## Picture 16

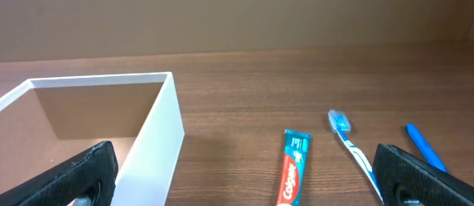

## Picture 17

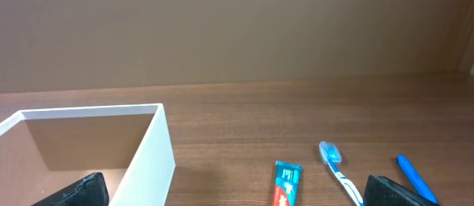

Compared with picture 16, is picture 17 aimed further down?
No.

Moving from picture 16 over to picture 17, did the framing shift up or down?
Up.

